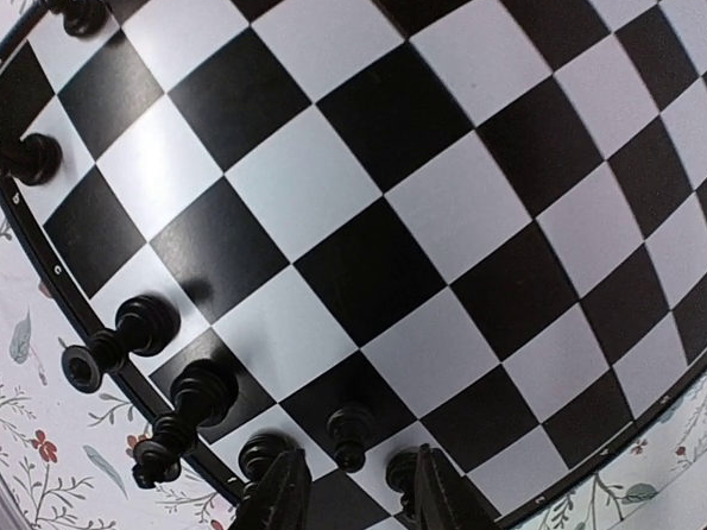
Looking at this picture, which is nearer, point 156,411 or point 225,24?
point 225,24

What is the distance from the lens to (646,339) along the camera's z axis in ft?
0.39

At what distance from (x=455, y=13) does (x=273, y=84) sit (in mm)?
57

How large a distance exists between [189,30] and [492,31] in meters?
0.09

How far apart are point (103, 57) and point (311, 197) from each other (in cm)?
8.3

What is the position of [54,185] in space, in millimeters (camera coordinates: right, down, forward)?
(-99, -26, 107)

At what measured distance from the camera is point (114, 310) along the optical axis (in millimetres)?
114

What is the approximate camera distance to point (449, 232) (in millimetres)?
111

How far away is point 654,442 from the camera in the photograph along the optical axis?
14.6 centimetres

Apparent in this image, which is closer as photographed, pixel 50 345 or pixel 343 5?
pixel 343 5

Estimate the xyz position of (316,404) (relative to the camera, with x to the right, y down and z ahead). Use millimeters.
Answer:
(-11, 43, 120)

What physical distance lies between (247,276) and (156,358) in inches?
1.68

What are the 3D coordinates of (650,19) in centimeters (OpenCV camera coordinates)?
(10.5, -8.6, 9.8)

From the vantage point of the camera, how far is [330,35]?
3.96 inches

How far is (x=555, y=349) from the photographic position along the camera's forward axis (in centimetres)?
11.8

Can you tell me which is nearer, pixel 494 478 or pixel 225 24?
pixel 225 24

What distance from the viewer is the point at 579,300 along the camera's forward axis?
115 millimetres

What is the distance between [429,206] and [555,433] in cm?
9.3

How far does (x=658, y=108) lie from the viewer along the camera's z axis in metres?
0.10

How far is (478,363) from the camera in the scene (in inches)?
4.65

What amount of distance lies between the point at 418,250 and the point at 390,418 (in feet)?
0.18
